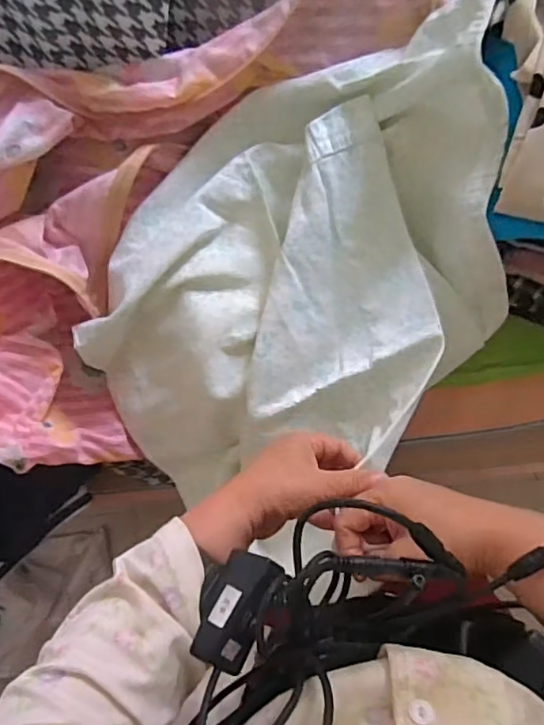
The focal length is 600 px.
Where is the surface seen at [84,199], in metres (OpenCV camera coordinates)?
(-0.168, -0.144, 0.548)

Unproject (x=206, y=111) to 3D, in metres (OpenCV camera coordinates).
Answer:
(-0.060, -0.224, 0.567)

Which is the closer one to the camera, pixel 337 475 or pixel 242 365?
pixel 337 475

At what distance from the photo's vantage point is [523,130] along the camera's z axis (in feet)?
1.583

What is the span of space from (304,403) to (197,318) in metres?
0.128

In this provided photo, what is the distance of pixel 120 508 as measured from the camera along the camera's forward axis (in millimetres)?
1227

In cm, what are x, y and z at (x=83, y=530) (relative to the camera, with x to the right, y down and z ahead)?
(-39.0, 34.6, 120.0)

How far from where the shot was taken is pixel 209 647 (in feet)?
1.104

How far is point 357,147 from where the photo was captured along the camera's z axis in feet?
1.788

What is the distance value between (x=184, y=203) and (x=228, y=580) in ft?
1.158

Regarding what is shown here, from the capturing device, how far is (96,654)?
1.070ft

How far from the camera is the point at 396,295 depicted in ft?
1.820

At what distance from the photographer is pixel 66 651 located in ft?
1.073

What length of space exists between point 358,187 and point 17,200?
31.0cm

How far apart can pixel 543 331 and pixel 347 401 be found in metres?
0.277

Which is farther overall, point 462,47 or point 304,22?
point 304,22

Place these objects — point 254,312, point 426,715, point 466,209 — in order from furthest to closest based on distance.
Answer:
1. point 254,312
2. point 466,209
3. point 426,715

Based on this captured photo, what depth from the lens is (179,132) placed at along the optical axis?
1.863ft

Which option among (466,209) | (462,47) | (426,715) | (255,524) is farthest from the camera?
(466,209)

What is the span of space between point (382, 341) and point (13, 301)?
13.80 inches

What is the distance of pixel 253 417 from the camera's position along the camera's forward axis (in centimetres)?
56.1

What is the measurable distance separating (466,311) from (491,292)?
26 millimetres

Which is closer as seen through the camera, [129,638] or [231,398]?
[129,638]
